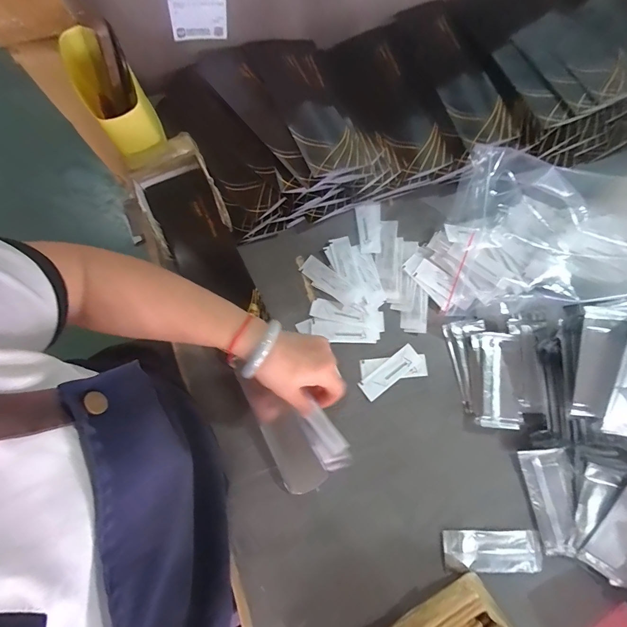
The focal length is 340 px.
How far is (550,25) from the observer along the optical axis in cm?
48.4

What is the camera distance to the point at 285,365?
1.119 feet

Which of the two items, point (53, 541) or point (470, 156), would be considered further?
point (470, 156)

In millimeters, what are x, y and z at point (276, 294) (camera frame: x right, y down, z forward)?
(-53, -27, 487)

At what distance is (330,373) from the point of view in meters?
0.36

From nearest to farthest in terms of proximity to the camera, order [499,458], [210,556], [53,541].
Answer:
1. [53,541]
2. [210,556]
3. [499,458]

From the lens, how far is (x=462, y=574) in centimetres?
41.8

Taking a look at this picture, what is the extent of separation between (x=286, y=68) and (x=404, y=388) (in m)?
0.49

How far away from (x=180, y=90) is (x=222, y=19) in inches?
4.76

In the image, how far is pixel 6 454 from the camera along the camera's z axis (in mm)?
177

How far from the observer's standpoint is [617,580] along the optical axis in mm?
422

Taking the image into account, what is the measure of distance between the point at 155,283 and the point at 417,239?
1.215 feet

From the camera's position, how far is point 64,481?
19.7 centimetres

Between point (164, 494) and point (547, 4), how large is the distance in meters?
0.77

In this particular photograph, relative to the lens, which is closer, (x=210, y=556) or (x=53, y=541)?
(x=53, y=541)

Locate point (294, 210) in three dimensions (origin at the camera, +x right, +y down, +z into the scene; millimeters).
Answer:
(-27, -144, 474)

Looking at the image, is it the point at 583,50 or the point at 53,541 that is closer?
the point at 53,541

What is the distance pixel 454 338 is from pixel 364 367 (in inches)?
5.37

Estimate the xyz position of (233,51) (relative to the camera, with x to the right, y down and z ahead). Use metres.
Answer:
(-0.120, -0.392, 0.508)

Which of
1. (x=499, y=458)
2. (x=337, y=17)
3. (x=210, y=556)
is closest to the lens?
(x=210, y=556)

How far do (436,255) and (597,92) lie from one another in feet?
0.92

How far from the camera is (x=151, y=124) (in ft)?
1.52

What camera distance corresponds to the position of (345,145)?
446mm
